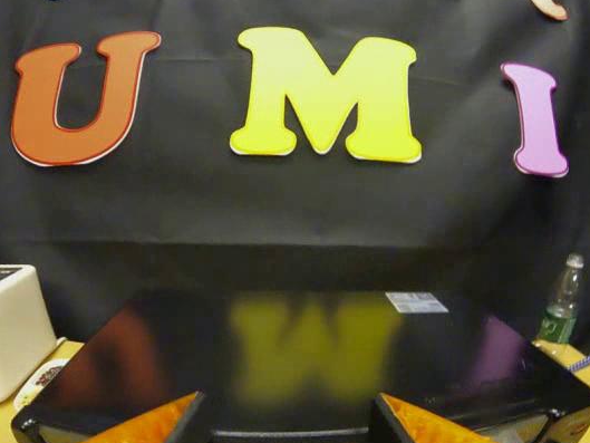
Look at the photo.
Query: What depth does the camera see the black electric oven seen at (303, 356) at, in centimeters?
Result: 19.0 centimeters
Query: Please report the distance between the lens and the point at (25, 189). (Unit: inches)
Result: 19.4 inches
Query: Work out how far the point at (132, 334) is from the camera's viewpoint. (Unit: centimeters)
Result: 20.7 centimeters
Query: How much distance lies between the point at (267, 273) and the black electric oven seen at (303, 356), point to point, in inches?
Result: 14.8 inches
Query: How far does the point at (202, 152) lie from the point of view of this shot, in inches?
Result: 21.2 inches
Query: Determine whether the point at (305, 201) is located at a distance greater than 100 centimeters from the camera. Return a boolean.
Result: false
